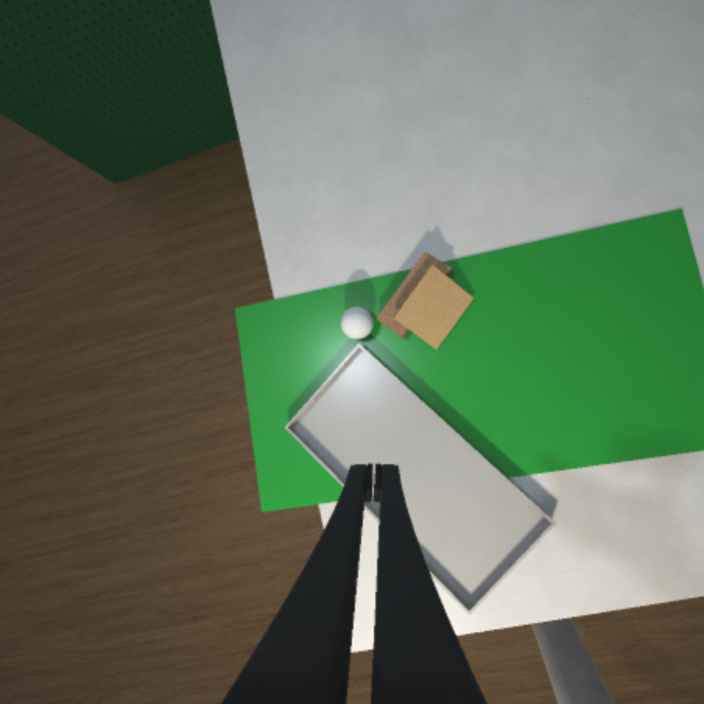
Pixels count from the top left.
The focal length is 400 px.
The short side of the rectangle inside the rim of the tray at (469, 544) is 6 inches.
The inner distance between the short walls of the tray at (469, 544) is 13 inches.
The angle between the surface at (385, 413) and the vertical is 90 deg.
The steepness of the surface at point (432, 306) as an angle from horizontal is 25 deg.
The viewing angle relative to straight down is 16 deg.
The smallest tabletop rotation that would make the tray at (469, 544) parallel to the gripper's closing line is 43 deg.
